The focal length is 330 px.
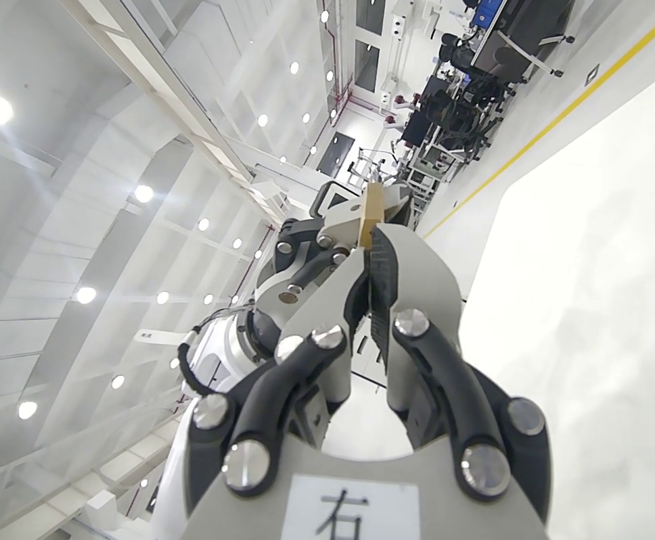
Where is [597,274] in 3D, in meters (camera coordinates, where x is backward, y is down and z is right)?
(-0.267, 0.004, 0.240)

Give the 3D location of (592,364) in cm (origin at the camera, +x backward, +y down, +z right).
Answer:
(-24.0, 7.5, 20.8)

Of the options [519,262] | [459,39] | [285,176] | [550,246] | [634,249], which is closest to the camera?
[634,249]

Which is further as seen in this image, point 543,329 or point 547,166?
point 547,166

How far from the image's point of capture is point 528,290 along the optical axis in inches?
14.69

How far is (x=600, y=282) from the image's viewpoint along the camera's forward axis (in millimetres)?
260

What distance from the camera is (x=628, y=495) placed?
0.174 meters

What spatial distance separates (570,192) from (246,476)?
436 mm

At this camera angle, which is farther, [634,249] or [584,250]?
[584,250]

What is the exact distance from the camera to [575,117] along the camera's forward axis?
183.1 centimetres

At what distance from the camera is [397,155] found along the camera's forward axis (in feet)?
19.359

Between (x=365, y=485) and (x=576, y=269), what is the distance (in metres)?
0.336

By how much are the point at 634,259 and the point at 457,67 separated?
4.377 meters

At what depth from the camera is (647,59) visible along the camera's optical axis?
127.5 centimetres

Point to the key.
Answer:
(373, 212)

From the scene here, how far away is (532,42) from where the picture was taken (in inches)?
94.13

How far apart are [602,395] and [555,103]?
290.4 centimetres

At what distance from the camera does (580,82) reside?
191.7cm
